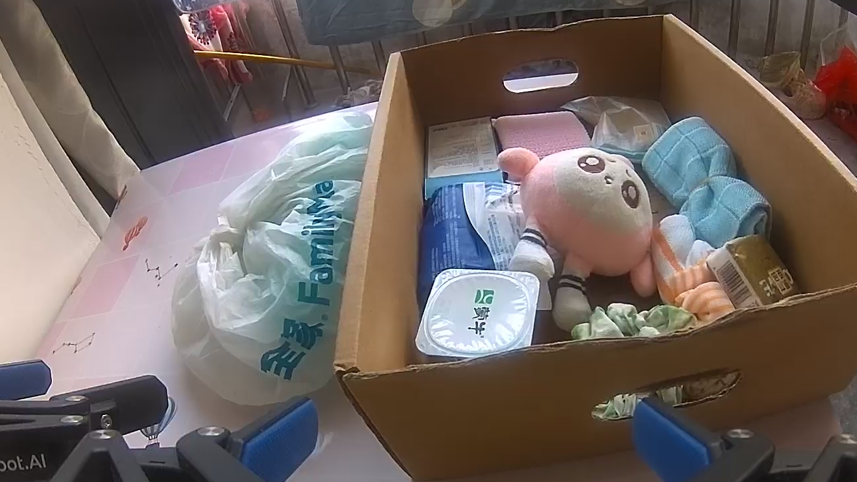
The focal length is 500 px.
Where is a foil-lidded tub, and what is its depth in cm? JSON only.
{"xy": [480, 316], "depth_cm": 26.6}
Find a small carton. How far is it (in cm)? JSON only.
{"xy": [755, 273], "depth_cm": 25.3}
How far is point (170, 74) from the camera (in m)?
0.814
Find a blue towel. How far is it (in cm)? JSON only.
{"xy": [709, 183], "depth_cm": 32.7}
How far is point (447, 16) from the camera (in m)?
1.342
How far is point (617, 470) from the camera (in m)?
0.254
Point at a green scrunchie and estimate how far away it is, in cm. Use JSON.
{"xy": [632, 322], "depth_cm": 26.5}
